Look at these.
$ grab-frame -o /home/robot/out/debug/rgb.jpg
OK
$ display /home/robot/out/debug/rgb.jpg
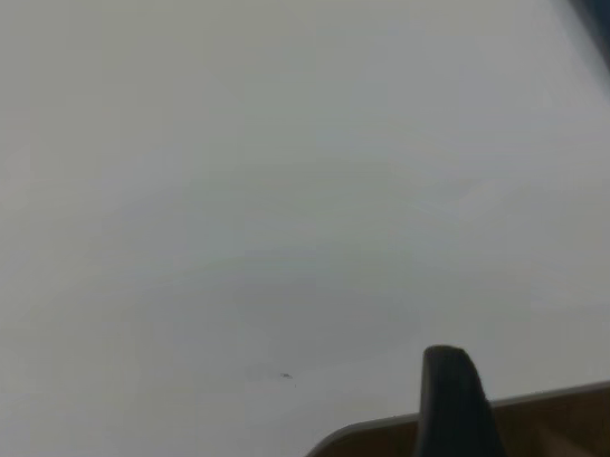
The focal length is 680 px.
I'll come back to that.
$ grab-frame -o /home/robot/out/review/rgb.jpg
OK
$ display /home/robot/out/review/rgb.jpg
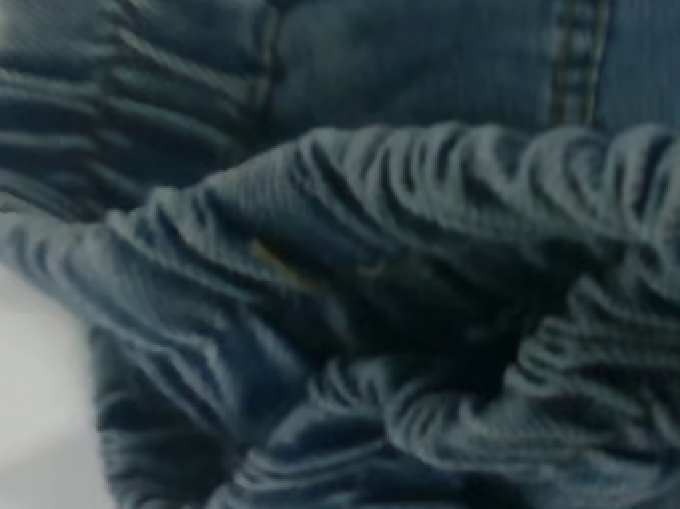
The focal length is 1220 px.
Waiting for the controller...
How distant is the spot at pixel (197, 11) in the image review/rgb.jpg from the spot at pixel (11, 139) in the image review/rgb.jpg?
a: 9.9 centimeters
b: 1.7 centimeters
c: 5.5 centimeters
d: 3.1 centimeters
d
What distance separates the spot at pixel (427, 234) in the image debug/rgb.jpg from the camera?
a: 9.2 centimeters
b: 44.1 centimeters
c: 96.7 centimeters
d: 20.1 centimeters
b
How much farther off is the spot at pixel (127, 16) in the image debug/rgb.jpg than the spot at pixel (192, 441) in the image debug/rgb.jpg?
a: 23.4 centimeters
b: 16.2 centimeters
b
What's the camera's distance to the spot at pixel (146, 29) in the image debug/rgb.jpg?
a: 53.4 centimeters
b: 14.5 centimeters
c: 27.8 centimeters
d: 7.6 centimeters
a
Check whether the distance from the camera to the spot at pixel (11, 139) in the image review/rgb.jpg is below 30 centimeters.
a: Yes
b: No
a
